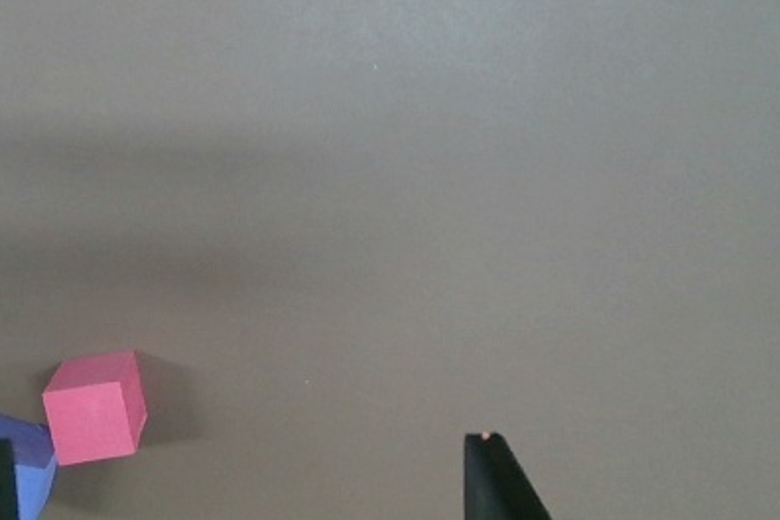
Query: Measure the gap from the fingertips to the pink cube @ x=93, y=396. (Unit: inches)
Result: 16.9 inches
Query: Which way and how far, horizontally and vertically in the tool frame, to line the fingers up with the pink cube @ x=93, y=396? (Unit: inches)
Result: left: 5.2 inches / down: 6.0 inches
